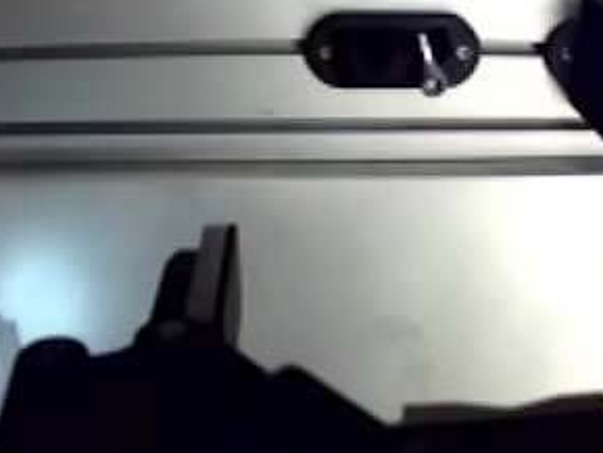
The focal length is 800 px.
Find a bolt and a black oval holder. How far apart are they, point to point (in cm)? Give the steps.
Bolt: pixel (432, 84), depth ≈ 43.5 cm
Black oval holder: pixel (353, 53), depth ≈ 45.7 cm
Gap across the image ≈ 4.6 cm
Depth gap = 45.7 - 43.5 = 2.2 cm
Distance = sqrt(gap across the image^2 + depth gap^2) = sqrt(4.6^2 + 2.2^2) = 5.1 cm
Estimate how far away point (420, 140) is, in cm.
50.1
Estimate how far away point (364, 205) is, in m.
0.507
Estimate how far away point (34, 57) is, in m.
0.475
